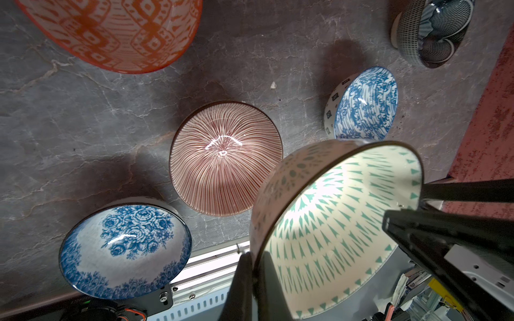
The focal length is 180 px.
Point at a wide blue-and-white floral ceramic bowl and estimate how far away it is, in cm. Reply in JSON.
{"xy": [125, 251], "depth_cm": 22.7}
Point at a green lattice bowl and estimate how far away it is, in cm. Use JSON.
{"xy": [327, 194], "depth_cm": 15.2}
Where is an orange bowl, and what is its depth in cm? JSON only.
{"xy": [127, 36], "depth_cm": 16.5}
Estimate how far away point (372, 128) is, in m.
0.293
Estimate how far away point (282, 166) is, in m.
0.095
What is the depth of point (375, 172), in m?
0.124
